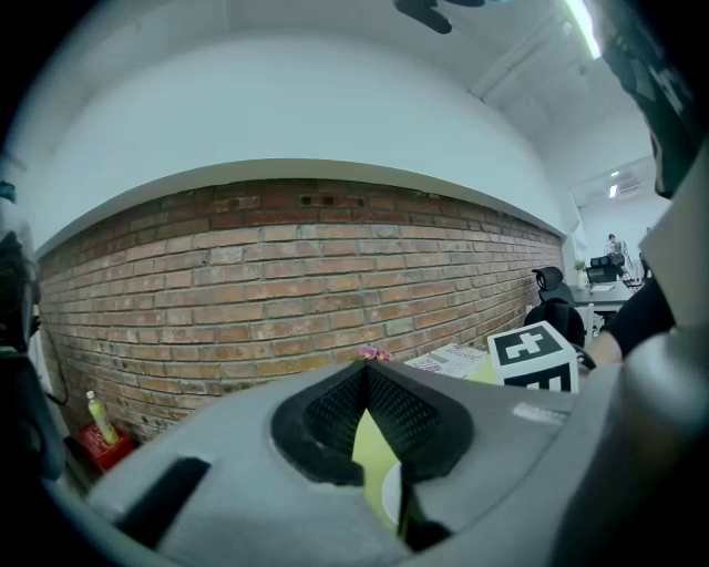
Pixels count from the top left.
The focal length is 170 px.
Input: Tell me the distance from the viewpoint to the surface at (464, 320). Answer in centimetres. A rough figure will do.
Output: Looks like 68 cm.
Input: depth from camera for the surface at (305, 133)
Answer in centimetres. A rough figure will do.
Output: That's 39 cm.
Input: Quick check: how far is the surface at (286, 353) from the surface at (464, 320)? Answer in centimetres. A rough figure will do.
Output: roughly 74 cm
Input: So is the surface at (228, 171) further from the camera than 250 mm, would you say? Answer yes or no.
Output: yes
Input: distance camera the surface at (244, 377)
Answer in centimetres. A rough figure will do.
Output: The camera is 42 cm from the surface at (244, 377).
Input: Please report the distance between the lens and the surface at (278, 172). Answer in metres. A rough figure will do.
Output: The camera is 0.43 m from the surface at (278, 172).
